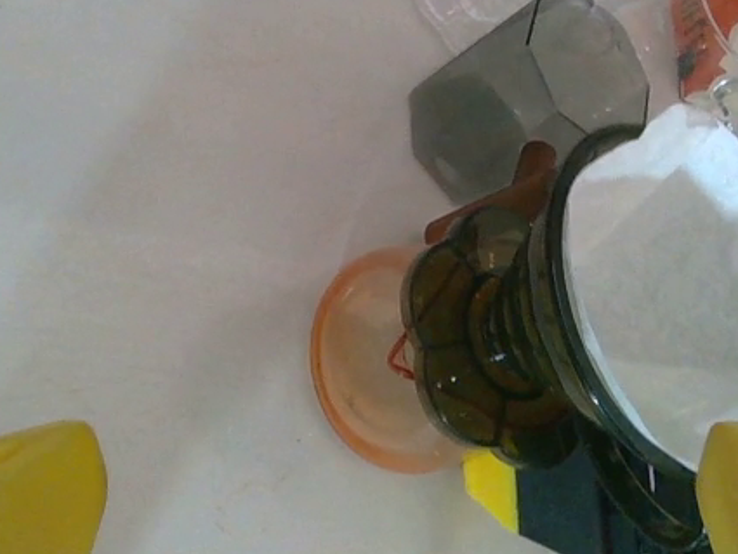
Which direction, right or left, would the white coffee filter travel in this view if relocated farther from the gripper on the same side?

right

For a person facing the camera, which one is on their left, the white coffee filter or the dark smoked dripper?

the white coffee filter

